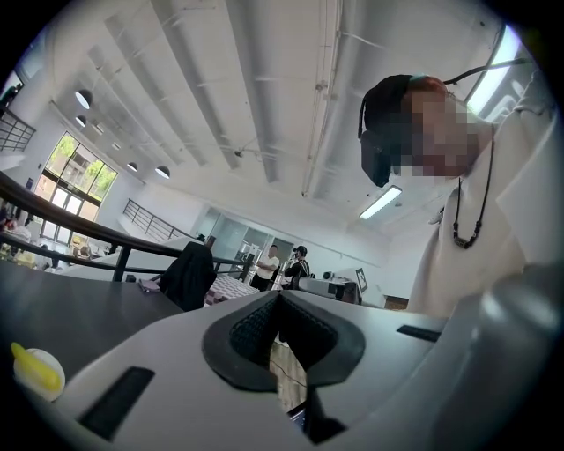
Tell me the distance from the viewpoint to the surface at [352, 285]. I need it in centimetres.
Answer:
about 26.8 centimetres
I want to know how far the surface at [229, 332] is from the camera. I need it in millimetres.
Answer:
about 51 millimetres
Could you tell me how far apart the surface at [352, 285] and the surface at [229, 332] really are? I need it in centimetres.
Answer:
about 29.8 centimetres
